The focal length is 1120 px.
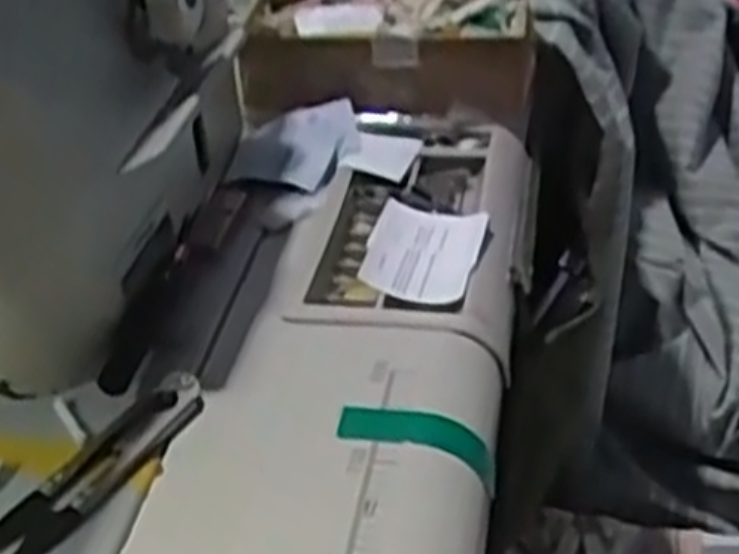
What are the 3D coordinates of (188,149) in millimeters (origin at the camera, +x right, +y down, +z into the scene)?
(-84, -60, 524)

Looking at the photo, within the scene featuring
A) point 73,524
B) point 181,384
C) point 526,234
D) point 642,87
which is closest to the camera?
point 73,524

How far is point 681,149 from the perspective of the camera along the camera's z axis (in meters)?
0.890

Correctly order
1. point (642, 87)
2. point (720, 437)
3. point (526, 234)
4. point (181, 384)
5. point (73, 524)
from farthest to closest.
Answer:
1. point (642, 87)
2. point (720, 437)
3. point (526, 234)
4. point (181, 384)
5. point (73, 524)

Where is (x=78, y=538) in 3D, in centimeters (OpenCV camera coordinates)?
(-9.6, 8.6, 37.8)

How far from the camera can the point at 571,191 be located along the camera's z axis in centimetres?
65.0

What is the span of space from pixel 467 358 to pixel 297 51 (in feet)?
0.713

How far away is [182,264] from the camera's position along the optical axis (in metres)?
0.498

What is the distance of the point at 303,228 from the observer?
1.730 ft

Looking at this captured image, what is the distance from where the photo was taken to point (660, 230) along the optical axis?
0.870 meters

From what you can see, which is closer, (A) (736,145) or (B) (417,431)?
(B) (417,431)

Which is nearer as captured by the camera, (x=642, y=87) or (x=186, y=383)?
(x=186, y=383)

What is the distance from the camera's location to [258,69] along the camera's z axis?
59.6cm

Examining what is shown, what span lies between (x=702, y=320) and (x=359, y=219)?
15.24 inches

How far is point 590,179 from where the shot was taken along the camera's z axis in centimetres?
66.7

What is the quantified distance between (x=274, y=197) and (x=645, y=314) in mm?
438

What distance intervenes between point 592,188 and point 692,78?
284 mm

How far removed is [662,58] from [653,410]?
28.8cm

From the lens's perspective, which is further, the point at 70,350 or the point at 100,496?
the point at 70,350

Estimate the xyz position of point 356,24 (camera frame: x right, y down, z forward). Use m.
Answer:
(-0.007, -0.140, 0.614)

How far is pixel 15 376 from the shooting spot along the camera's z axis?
43.4 cm

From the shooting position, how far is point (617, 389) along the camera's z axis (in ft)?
2.766

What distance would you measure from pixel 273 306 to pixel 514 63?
0.188 meters
